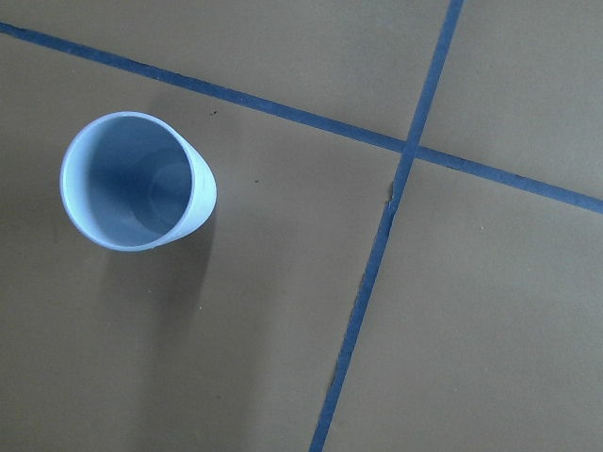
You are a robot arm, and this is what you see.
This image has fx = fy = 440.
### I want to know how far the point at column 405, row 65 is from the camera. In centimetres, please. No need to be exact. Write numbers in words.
thirty-five centimetres

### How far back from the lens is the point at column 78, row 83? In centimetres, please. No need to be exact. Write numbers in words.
thirty-five centimetres

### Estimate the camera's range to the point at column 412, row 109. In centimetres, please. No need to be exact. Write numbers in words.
thirty-five centimetres

